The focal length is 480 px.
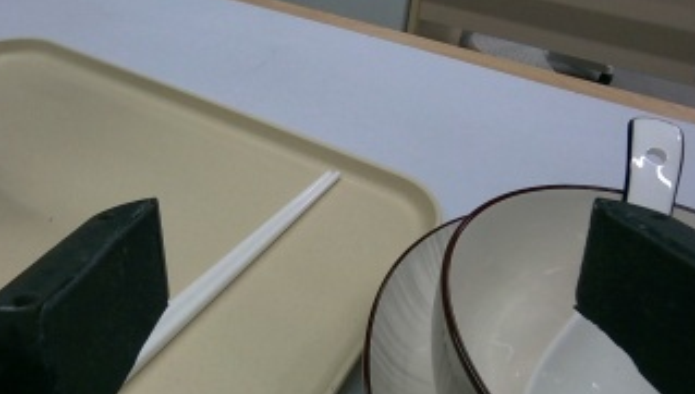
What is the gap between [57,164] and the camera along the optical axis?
0.26 meters

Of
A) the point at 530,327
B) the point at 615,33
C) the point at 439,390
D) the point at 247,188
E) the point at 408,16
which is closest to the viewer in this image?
the point at 439,390

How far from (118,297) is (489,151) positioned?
0.28 meters

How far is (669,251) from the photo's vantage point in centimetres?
7.6

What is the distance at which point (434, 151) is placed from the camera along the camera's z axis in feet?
1.01

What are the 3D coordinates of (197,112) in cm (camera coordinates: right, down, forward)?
(-10.1, -5.7, 31.4)

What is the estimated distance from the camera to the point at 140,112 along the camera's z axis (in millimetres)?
313

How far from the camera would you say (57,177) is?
250 mm

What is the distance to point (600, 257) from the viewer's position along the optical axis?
91 millimetres

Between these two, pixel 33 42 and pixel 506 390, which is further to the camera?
pixel 33 42

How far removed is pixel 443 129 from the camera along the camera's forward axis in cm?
33.1

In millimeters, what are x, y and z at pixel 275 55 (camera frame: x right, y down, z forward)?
(-64, -126, 415)

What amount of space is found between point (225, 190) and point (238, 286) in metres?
0.07

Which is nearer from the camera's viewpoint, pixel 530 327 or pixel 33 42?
pixel 530 327

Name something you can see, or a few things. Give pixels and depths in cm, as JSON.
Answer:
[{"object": "plate", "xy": [404, 342], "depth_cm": 16.0}, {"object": "spoon handle", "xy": [654, 162], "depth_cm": 16.0}, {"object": "bowl", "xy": [523, 362], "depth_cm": 14.7}, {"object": "tray", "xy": [88, 146], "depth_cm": 27.6}]

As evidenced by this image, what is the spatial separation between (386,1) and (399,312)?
4.577 ft

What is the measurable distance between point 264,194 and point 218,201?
24 mm

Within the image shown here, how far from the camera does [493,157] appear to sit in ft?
1.00
